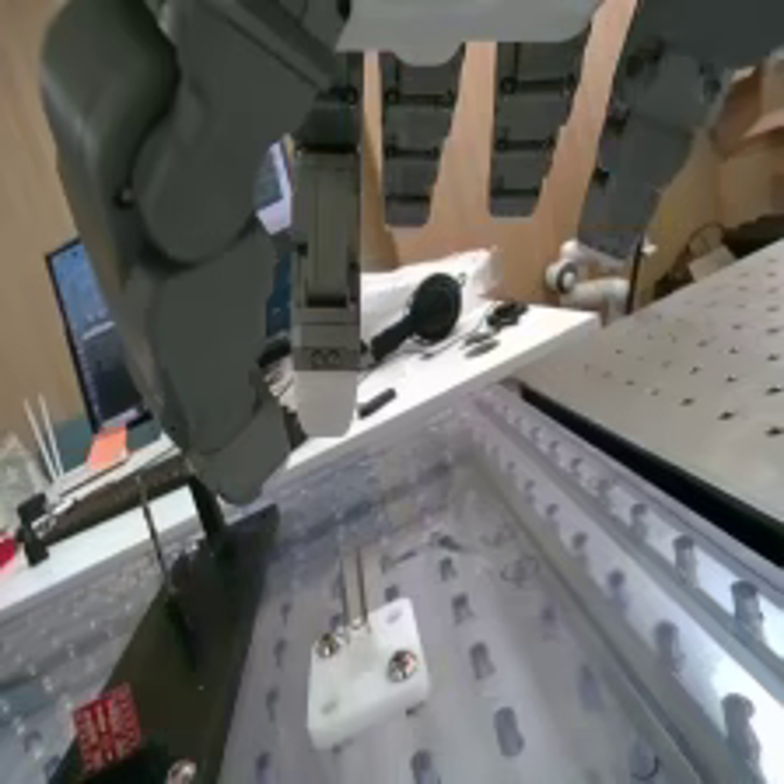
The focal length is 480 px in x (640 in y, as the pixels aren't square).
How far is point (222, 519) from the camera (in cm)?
29.9
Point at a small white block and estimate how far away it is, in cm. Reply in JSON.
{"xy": [369, 673], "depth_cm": 15.7}
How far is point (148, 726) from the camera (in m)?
0.178
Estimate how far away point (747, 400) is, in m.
0.223
